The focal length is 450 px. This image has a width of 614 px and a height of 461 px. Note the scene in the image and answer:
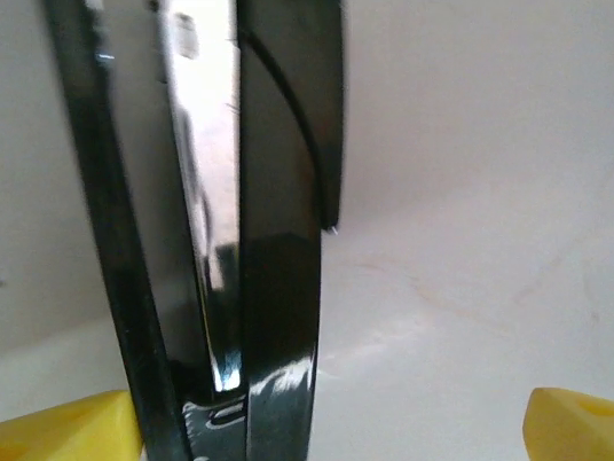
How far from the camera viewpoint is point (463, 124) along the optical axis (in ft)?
0.47

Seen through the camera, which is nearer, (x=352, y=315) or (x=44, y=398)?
(x=44, y=398)

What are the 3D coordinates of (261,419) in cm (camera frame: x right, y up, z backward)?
(-1.0, -4.2, -9.9)

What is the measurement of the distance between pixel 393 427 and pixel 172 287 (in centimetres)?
9.0

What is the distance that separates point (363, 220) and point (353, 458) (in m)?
0.08

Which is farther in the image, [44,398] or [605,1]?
[605,1]

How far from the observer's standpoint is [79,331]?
0.12 metres

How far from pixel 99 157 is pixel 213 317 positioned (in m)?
0.04

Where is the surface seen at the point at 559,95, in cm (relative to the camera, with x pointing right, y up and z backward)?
(8.8, 4.7, -15.4)

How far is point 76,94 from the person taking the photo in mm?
80

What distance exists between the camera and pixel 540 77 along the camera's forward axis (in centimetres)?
15.1

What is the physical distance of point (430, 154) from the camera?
142mm

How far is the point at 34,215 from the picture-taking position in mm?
111

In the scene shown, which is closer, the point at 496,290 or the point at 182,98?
the point at 182,98

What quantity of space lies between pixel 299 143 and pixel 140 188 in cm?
4.7

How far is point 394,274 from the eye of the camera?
0.473ft

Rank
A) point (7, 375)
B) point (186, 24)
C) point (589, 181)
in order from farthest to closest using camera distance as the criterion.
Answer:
point (589, 181) > point (7, 375) > point (186, 24)

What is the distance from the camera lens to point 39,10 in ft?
0.35

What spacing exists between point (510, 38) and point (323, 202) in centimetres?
9.5

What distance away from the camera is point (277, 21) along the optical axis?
93 millimetres

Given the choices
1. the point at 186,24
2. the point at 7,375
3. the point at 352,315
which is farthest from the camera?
the point at 352,315

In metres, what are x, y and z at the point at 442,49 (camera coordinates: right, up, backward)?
(0.042, 0.055, -0.138)

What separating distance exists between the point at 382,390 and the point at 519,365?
0.06 m
